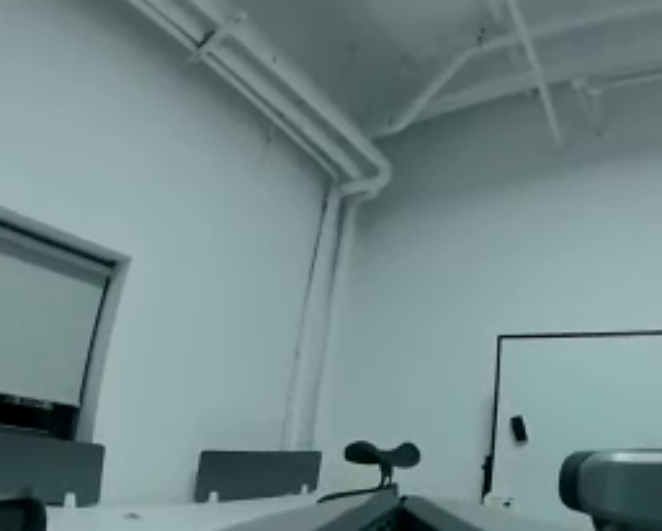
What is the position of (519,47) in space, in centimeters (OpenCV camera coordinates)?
(116.6, -145.6, 219.9)

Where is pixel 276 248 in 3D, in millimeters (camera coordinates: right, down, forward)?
(-326, -102, 2361)

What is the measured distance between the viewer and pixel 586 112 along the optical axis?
1.973 meters

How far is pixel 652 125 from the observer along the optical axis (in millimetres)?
1835

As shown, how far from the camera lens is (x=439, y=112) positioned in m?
2.684

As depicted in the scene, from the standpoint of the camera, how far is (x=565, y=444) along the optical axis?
1374 mm

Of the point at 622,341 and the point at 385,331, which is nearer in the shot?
the point at 622,341

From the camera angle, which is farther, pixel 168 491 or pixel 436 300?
pixel 436 300

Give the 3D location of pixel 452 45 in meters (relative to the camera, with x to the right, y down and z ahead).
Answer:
(0.778, -1.530, 2.420)

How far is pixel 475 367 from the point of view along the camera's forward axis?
197.8 centimetres

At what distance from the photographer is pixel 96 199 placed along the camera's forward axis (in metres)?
1.598

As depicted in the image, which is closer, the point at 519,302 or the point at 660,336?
the point at 660,336

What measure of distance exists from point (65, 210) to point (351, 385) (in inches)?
71.63

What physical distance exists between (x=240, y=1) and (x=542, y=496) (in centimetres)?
316.3

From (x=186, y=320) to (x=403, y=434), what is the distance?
132.5cm

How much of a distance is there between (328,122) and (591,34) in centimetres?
174.4

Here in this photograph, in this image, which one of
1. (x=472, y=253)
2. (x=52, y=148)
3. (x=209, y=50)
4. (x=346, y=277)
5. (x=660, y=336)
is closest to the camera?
(x=660, y=336)

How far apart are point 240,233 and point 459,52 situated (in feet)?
5.850

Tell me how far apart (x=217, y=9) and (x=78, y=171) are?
0.914 metres

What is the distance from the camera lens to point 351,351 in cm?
250.4

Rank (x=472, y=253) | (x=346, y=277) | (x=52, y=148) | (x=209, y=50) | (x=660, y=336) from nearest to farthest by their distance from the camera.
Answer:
(x=660, y=336)
(x=52, y=148)
(x=209, y=50)
(x=472, y=253)
(x=346, y=277)

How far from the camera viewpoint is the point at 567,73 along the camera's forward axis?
6.589ft

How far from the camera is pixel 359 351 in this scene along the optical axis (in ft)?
8.092
